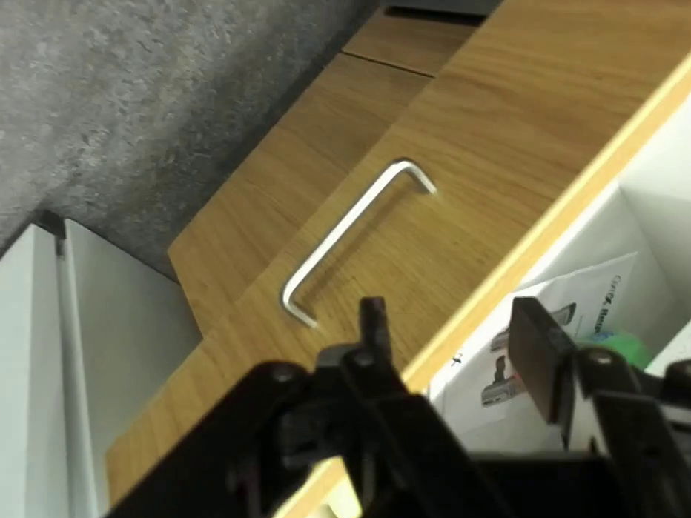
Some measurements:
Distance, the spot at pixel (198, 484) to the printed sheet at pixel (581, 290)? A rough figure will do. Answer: 46 cm
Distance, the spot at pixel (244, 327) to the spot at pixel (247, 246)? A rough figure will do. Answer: 44 cm
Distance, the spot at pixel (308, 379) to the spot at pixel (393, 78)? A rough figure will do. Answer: 72 cm
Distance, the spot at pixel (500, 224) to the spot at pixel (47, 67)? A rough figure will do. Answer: 88 cm
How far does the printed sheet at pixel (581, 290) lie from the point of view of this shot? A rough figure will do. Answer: 48 cm
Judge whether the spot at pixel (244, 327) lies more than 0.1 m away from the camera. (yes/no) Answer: yes
